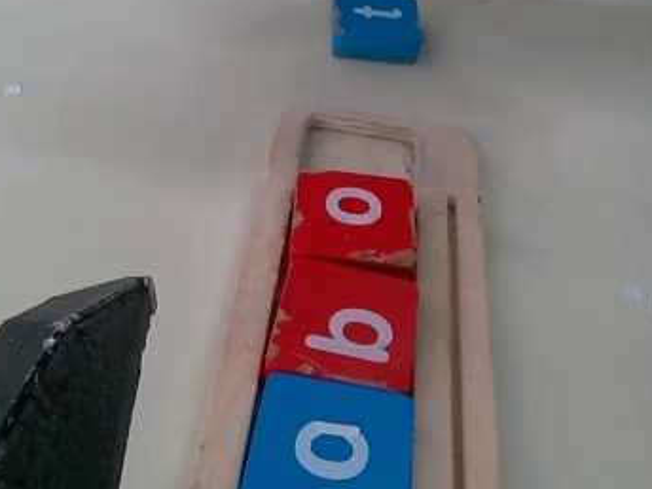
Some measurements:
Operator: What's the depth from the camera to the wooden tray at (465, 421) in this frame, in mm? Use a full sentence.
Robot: The estimated depth of the wooden tray at (465, 421) from the camera is 159mm.
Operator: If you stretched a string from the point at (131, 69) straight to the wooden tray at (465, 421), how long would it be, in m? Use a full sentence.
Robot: The distance of the point at (131, 69) from the wooden tray at (465, 421) is about 0.155m.
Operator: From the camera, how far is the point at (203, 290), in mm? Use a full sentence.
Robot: Seen from the camera, the point at (203, 290) lies at a depth of 184mm.
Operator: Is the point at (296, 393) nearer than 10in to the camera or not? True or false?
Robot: true
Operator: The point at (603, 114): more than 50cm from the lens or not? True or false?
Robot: false
